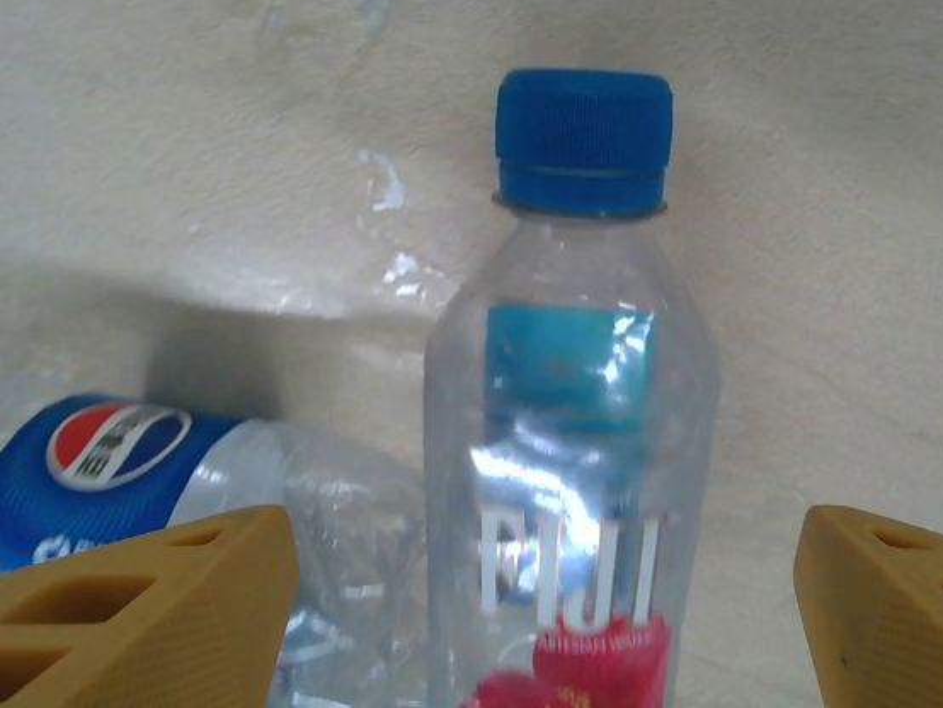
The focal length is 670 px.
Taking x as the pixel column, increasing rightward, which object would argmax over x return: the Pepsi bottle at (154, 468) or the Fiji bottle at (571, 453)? the Fiji bottle
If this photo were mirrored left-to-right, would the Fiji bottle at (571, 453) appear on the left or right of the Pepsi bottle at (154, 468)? left
